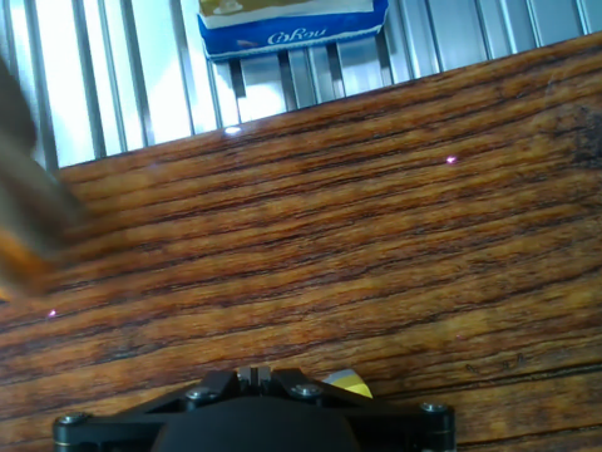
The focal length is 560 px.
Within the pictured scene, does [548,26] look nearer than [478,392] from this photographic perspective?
No

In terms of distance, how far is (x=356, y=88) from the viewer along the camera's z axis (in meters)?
0.46

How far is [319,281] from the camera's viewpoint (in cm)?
44.5

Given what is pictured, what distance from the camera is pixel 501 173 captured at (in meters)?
0.46

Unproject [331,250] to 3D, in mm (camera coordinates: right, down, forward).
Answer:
(24, 19, 448)

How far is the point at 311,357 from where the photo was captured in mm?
440

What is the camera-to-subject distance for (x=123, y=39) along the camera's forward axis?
1.519 ft

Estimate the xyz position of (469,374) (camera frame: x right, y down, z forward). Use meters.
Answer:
(0.127, 0.113, 0.441)

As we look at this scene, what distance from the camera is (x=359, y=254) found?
0.45m

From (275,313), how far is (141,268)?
11.2 cm

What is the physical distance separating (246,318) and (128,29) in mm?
257

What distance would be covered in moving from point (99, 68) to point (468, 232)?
32.6cm

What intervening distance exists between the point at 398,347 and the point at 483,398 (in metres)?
0.07

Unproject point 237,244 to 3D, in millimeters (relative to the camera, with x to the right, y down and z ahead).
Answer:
(-50, 14, 447)

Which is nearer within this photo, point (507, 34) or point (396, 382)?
point (396, 382)

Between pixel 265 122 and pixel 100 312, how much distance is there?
0.20 metres

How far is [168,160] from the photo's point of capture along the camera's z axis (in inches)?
17.77

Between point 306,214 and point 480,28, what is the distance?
0.21 meters

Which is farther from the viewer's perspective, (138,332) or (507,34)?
(507,34)

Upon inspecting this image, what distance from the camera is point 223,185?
45.1 cm

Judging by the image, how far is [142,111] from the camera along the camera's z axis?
17.98 inches
